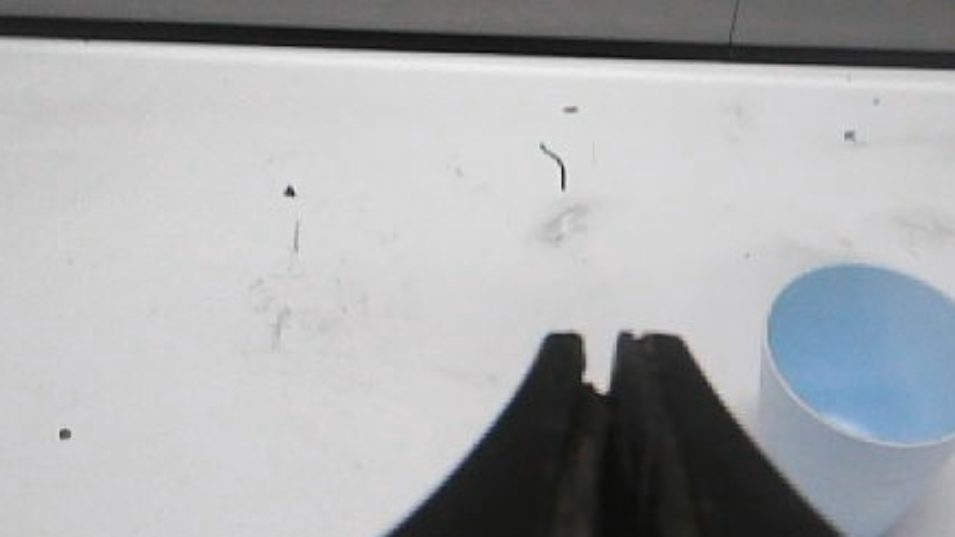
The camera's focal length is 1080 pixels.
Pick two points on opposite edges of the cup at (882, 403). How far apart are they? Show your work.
Actual span ≈ 7.6 cm
Opposite edges: (770, 317), (948, 455)
Span in the image = √((948 - 770)² + (455 - 317)²) = 225 px
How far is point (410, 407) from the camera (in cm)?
42.2
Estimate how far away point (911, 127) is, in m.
0.576
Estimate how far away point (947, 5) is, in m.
0.590
